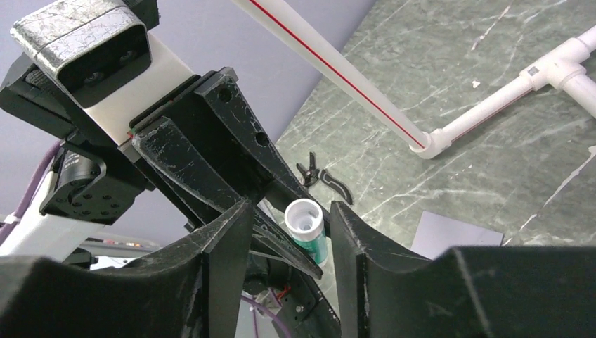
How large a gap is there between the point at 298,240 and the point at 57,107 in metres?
0.18

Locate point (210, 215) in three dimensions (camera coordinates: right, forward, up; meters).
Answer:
(-0.059, 0.194, -0.030)

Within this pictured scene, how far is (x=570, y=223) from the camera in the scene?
35.5 cm

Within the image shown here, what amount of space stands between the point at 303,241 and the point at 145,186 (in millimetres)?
175

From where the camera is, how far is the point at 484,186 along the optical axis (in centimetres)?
42.6

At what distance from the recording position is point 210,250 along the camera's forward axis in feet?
0.28

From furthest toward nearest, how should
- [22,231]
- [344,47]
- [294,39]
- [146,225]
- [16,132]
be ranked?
[146,225] > [344,47] > [16,132] > [22,231] > [294,39]

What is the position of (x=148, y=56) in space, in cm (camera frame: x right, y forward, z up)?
(-8.1, 15.8, 5.8)

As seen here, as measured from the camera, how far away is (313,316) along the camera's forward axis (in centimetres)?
54.1

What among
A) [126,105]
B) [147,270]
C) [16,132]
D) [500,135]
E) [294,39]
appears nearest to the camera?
[147,270]

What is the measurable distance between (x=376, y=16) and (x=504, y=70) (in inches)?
12.38

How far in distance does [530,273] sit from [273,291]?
0.62m

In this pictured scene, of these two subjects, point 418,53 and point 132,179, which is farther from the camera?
point 418,53

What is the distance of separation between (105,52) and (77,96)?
0.091 feet

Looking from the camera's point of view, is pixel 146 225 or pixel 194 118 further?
pixel 146 225

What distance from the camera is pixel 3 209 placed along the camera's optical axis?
590mm

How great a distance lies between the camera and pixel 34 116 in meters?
0.20

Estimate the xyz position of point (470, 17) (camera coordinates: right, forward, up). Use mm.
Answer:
(286, 517, 257)

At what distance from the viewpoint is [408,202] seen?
1.616 ft

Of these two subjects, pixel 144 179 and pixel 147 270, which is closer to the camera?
pixel 147 270

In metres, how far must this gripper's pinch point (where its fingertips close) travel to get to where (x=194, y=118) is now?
0.08

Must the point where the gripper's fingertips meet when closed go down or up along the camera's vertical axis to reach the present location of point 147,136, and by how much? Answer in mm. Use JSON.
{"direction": "up", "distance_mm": 34}

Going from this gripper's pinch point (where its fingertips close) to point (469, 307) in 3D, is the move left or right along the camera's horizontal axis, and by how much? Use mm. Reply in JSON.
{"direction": "right", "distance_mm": 22}

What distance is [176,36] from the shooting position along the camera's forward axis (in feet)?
1.82

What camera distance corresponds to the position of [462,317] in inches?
1.22

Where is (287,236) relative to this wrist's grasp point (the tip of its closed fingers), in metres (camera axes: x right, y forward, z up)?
(-0.003, 0.022, -0.020)

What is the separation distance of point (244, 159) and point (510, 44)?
477mm
